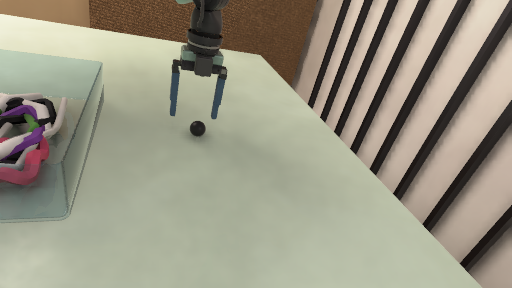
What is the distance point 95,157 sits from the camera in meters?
0.521

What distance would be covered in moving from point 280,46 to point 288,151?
1543 millimetres

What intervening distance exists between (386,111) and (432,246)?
842mm

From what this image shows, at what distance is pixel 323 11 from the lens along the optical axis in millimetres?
1975

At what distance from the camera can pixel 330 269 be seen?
430 mm

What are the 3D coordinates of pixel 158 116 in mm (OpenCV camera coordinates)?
(-229, -65, 695)

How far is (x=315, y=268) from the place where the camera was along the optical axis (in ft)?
1.396

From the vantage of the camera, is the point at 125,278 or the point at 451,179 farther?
the point at 451,179

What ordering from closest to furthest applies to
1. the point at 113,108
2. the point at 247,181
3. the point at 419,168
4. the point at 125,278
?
the point at 125,278, the point at 247,181, the point at 113,108, the point at 419,168

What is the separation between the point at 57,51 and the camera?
2.915 feet

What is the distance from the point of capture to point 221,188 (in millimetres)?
527

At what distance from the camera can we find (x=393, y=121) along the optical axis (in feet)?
4.020

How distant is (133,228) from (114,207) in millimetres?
51

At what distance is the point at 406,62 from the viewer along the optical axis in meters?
1.176

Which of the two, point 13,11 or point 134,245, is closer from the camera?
point 134,245

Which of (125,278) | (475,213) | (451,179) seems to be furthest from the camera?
(451,179)

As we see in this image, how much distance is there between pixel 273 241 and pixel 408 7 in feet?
3.808

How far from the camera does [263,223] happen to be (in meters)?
0.478

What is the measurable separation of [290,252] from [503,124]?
0.778 metres

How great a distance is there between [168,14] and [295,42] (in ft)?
2.835

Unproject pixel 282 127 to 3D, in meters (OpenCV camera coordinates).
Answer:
(0.072, -0.045, 0.797)

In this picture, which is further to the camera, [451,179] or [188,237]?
[451,179]

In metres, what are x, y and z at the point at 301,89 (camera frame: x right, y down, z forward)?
(0.341, -0.408, 2.212)
